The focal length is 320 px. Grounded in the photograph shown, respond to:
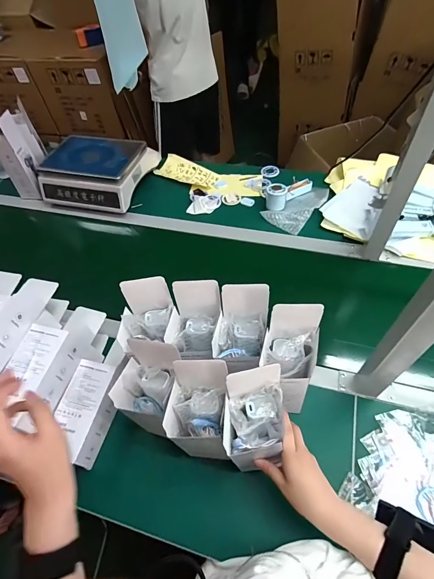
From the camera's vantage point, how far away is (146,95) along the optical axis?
1.41 m

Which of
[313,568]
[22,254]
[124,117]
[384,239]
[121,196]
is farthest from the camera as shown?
[22,254]

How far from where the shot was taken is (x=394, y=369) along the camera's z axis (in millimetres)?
521

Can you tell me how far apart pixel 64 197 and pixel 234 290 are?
736mm

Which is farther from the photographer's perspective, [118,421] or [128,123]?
[128,123]

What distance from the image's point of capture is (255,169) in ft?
3.31

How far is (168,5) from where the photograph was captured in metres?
1.10

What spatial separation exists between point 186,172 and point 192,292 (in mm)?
679

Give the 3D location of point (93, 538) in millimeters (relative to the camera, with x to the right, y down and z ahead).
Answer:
(-414, 836, 1065)

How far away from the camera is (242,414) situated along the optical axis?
42.1 centimetres

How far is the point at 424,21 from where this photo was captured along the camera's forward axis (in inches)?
55.06

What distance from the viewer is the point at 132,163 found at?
0.91 meters

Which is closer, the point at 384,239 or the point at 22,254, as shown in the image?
the point at 384,239

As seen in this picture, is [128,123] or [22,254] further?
[22,254]

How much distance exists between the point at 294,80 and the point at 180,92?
32.73 inches

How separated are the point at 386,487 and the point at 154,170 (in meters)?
1.01

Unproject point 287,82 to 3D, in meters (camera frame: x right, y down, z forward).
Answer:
(0.395, -1.160, 1.775)

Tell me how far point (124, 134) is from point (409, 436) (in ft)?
5.66

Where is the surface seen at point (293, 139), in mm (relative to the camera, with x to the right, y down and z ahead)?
(479, -932, 1968)

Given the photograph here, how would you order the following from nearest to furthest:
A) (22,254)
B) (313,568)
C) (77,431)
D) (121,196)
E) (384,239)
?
(313,568)
(77,431)
(384,239)
(121,196)
(22,254)

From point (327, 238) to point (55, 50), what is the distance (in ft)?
5.03

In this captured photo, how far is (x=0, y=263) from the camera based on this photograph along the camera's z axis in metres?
1.93

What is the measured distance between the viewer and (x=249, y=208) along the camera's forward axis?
913mm
